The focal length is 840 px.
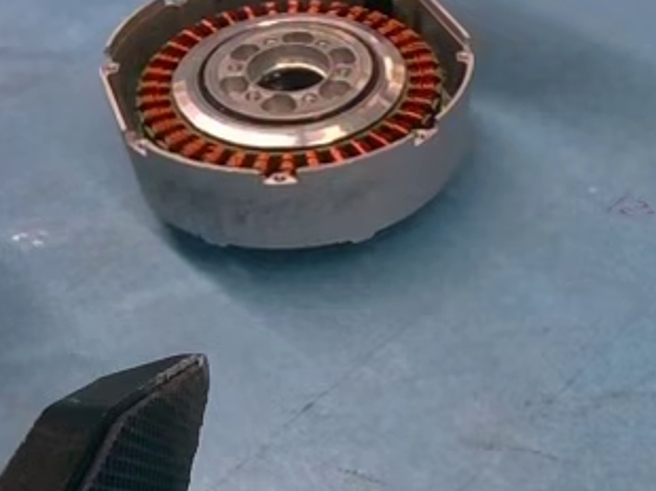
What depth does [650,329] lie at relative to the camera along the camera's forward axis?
0.678 ft

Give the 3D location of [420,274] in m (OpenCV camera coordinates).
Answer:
(0.025, 0.008, 0.223)

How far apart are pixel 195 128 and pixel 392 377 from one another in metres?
0.084

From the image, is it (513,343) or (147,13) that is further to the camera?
(147,13)

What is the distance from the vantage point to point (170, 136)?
225 mm

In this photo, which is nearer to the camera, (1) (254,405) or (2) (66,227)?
(1) (254,405)

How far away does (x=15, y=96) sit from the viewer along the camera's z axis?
293 mm

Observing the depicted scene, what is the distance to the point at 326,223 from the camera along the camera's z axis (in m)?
0.216

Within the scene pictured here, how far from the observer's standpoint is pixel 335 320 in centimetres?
21.6

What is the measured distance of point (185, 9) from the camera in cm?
26.1

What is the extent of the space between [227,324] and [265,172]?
0.040 meters

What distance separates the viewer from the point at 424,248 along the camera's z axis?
229mm

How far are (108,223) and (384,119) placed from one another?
86 millimetres

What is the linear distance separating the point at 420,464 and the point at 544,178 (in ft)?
0.321

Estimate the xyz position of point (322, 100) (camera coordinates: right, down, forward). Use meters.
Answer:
(-0.001, -0.039, 0.227)

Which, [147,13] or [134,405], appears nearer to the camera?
[134,405]

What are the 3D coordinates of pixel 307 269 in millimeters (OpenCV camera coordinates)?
(-5, 7, 228)

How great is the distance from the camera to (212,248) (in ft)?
0.780

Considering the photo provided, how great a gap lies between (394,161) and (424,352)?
4.9 centimetres

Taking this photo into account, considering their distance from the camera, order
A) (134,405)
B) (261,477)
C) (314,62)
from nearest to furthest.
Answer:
(134,405), (261,477), (314,62)

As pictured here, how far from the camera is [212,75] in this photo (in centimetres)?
23.7

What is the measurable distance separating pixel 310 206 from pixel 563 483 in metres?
0.091

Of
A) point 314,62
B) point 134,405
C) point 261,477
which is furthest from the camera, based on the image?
point 314,62
